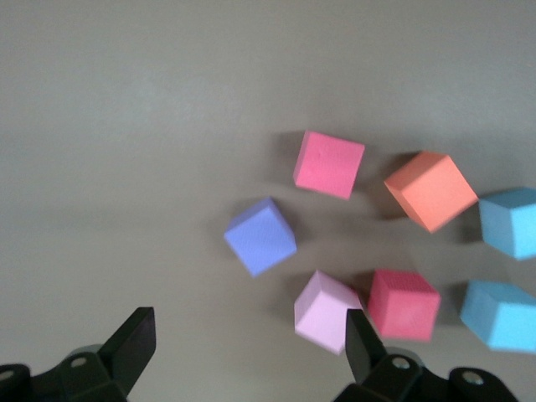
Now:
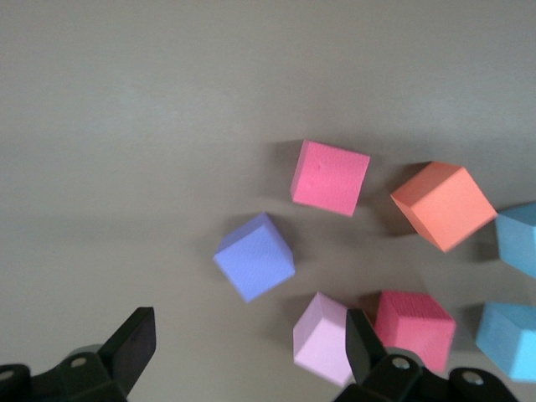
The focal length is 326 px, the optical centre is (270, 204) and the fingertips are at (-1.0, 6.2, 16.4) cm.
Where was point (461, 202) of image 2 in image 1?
[446, 187]
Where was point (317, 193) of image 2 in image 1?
[317, 179]
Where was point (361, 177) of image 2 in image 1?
[357, 165]
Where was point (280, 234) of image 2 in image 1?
[283, 215]
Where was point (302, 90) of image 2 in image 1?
[305, 85]
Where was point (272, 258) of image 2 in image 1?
[276, 237]
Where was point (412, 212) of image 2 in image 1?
[403, 196]
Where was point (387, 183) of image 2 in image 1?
[381, 171]
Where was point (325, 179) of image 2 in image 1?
[324, 166]
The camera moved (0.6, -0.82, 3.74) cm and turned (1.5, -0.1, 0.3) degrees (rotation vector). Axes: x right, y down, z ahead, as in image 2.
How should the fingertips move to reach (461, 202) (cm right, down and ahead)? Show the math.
Match in image 1: (446, 187)
Lens distortion: small, but there's too little parallax to triangulate reliably
Depth by eye ≈ 31.4 cm
Right of the camera = (x - centre x) · depth / focal length = (461 - 270) · 31.4 / 326 = 18.4 cm
Down from the camera = (y - centre y) · depth / focal length = (202 - 204) · 31.4 / 326 = -0.2 cm
Offset = (right, down, depth) - fingertips = (18.4, -0.2, 31.4) - (-1.0, 6.2, 16.4) = (19.4, -6.4, 15.0) cm
If I closed now, would that point be between the fingertips? no
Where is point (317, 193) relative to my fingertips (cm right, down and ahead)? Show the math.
Match in image 1: (317, 179)
Lens distortion: small
Corrected for the turn = (317, 179) rotated by (-1.5, 0.1, -0.3) degrees = (317, 187)
Parallax in y = 187 - 193 = -6 px, too small to triangulate
Depth by eye ≈ 31.3 cm
Right of the camera = (x - centre x) · depth / focal length = (317 - 270) · 31.3 / 326 = 4.5 cm
Down from the camera = (y - centre y) · depth / focal length = (193 - 204) · 31.3 / 326 = -1.1 cm
Offset = (right, down, depth) - fingertips = (4.5, -1.1, 31.3) - (-1.0, 6.2, 16.4) = (5.5, -7.3, 14.9) cm
If I closed now, would that point be between the fingertips? no
